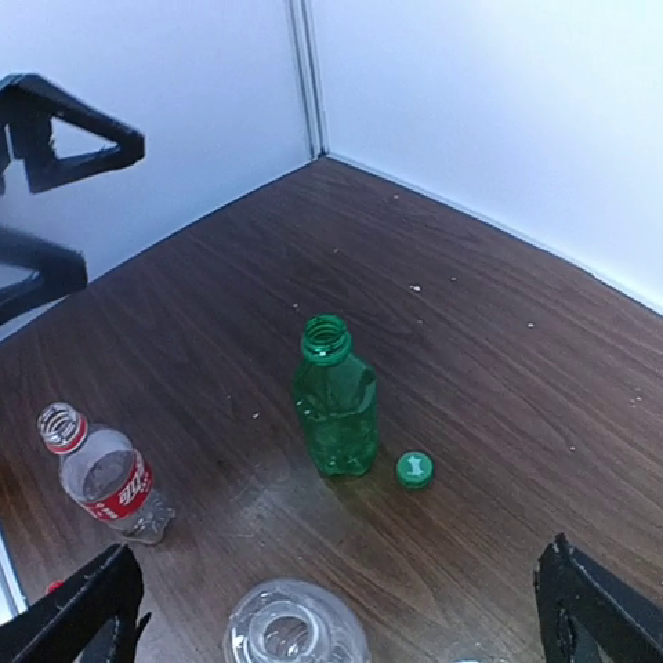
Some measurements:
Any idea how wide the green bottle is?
2.3 in
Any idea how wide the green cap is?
1.2 in
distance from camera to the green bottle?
11.8 in
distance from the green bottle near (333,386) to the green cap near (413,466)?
4.9 in
